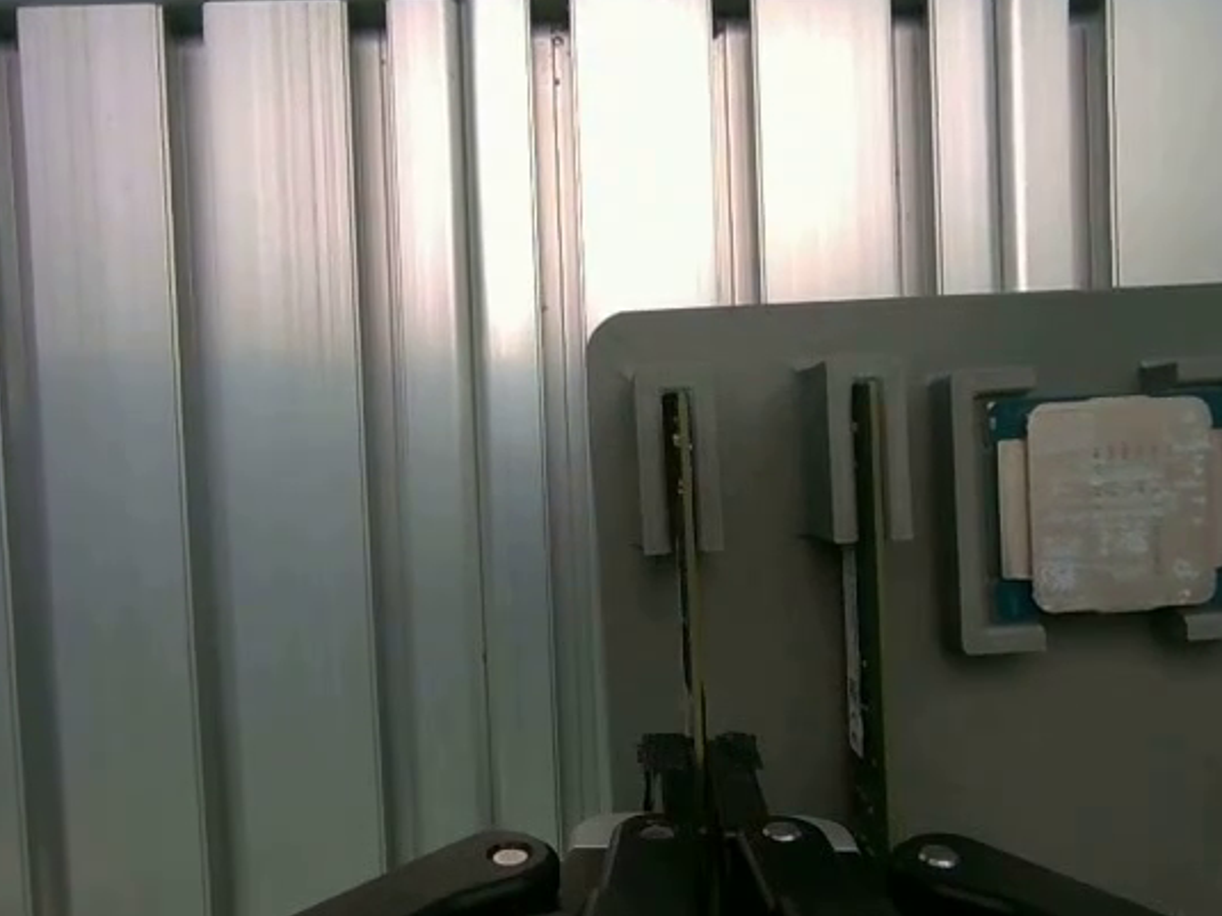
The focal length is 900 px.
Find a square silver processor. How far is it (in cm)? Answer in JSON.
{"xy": [1127, 487], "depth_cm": 18.0}
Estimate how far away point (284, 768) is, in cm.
19.7
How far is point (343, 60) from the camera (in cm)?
19.5
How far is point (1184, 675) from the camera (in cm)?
19.4
